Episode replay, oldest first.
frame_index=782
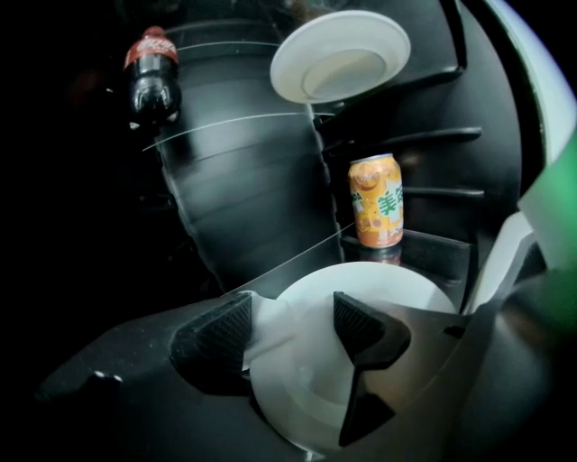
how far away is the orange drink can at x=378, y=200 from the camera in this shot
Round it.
Around 5in.
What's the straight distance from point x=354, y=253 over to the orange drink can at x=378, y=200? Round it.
Around 4in.
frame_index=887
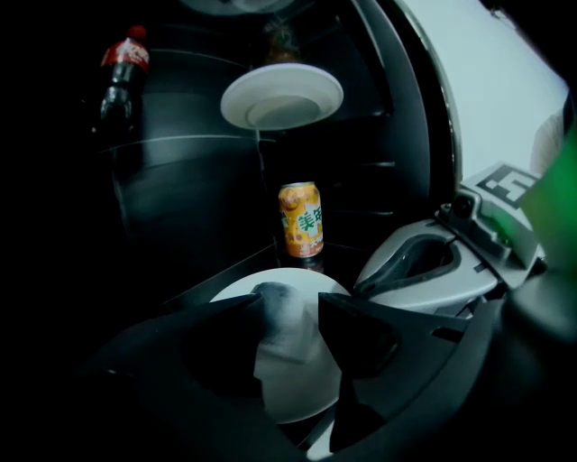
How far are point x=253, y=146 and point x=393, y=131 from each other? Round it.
Around 10in.
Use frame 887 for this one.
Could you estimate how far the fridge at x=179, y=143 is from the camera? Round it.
Around 6in.
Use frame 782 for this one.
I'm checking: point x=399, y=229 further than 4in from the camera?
Yes.
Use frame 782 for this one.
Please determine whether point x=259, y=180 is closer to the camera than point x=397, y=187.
No.
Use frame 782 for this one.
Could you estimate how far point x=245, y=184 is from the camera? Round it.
Around 8in.
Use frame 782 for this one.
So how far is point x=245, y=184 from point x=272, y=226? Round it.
Around 3in.
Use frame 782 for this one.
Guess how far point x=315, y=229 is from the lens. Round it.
Around 11in.
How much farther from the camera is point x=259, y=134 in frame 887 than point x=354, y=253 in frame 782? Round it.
3in.
